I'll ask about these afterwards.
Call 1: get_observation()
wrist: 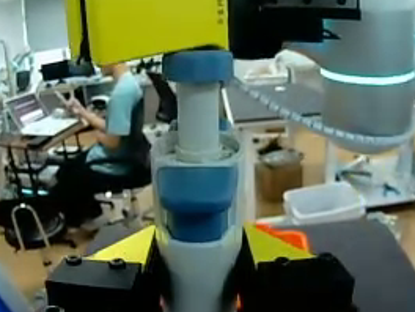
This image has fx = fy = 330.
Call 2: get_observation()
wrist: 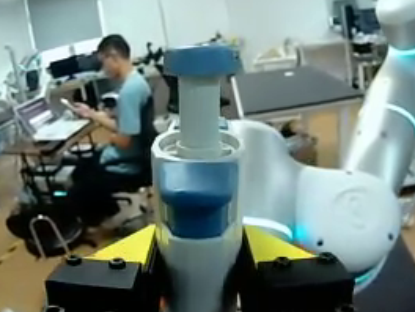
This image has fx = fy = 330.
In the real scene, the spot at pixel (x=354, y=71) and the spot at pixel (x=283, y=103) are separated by 3.55 m, point to point.
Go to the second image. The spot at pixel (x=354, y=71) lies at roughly 4.69 m from the camera.
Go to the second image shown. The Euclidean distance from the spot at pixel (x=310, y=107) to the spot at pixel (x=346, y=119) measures 0.28 m.
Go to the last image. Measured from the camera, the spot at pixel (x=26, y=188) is 2.60 m away.
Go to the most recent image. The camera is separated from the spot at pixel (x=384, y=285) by 0.54 m.
